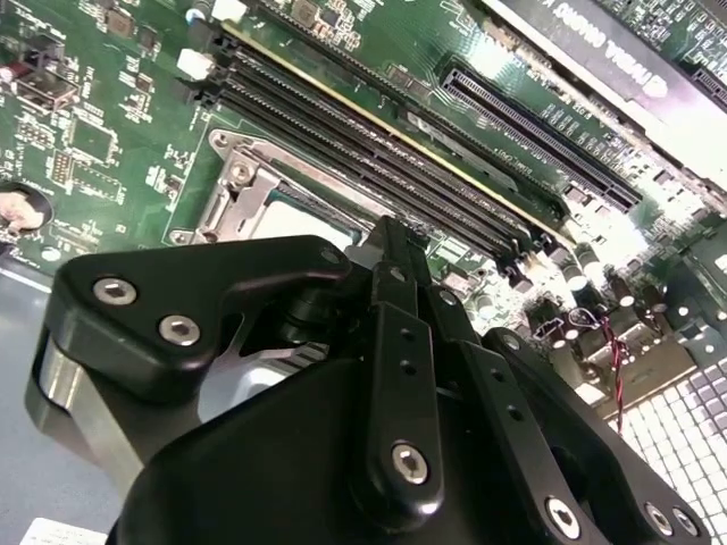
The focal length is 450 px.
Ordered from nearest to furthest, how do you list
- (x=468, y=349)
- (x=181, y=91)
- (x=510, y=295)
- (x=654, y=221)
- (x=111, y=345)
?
(x=111, y=345) → (x=468, y=349) → (x=181, y=91) → (x=654, y=221) → (x=510, y=295)

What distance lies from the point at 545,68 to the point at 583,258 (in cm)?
13.0

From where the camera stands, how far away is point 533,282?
187 mm

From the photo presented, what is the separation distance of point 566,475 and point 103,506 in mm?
178

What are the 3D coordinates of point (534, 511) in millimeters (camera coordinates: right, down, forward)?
(24, 34, 63)

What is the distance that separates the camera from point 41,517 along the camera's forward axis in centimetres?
16.7

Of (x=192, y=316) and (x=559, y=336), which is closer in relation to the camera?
(x=192, y=316)

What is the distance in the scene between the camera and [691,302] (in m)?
0.197

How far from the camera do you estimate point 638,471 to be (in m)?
0.086

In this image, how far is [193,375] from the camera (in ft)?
0.226

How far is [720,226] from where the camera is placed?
18.2cm

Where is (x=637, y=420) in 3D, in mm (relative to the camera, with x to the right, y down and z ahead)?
(123, 67, 199)

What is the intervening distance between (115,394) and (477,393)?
0.205ft

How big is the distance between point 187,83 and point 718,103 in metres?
0.144

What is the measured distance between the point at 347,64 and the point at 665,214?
141mm

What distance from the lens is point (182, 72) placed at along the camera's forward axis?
0.160 metres

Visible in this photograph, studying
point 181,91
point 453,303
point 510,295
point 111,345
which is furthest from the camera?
point 510,295

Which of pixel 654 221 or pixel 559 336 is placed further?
pixel 559 336

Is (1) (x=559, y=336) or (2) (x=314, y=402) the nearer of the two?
(2) (x=314, y=402)

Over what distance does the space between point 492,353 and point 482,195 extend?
90 millimetres

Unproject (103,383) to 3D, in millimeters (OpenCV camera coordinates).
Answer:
(-40, 18, 69)

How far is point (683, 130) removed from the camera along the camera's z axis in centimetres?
9.2

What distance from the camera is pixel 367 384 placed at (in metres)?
0.077
